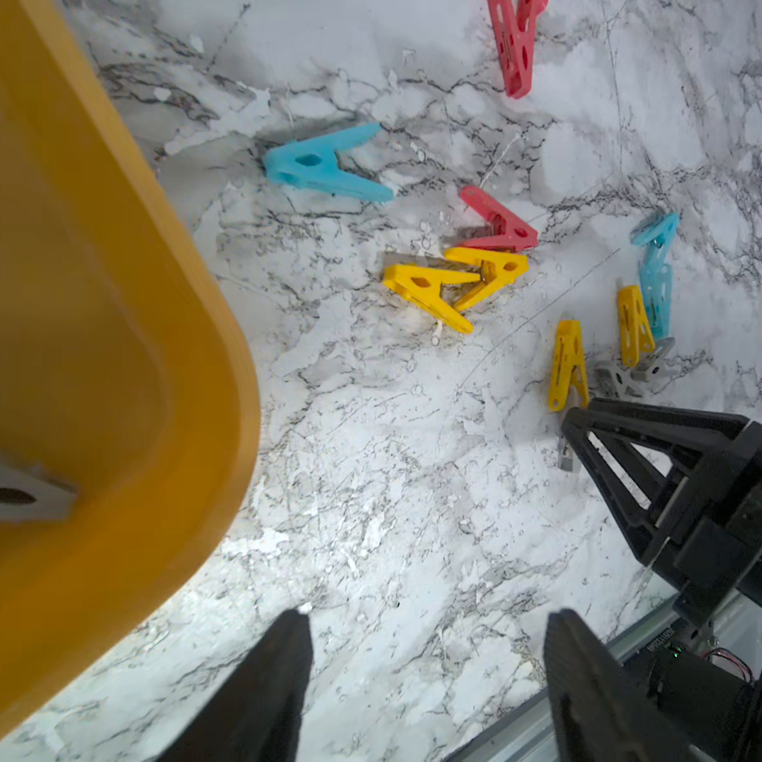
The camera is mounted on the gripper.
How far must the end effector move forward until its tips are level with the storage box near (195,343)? roughly 48 mm
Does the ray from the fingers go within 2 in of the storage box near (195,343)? no
